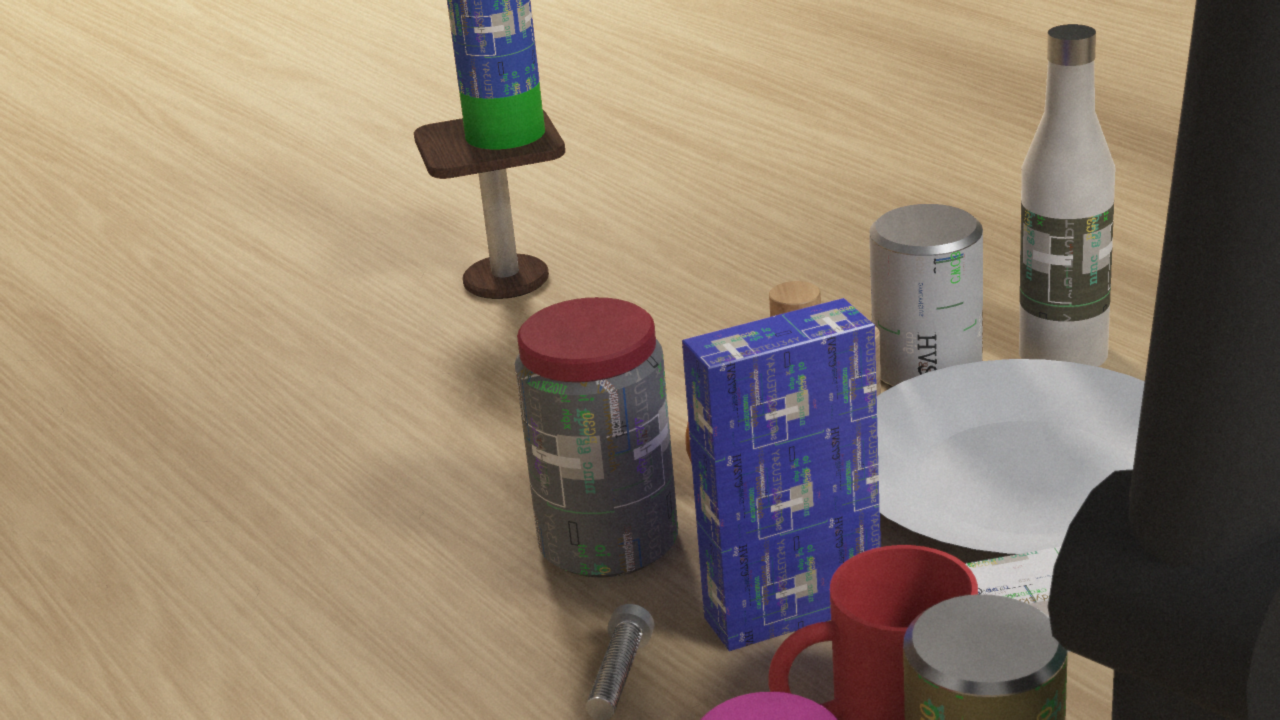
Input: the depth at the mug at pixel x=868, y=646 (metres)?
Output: 0.944 meters
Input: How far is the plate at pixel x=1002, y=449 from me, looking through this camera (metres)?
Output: 1.221 meters
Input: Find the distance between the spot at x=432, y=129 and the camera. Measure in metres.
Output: 1.468 meters
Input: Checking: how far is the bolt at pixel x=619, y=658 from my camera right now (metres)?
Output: 1.041 meters
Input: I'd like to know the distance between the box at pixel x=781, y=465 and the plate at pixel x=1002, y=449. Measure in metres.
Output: 0.249 meters
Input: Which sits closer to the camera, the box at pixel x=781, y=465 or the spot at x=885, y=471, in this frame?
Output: The box at pixel x=781, y=465
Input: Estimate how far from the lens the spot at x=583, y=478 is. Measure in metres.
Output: 1.102 meters
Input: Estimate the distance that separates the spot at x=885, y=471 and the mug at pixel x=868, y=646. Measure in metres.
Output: 0.264 meters
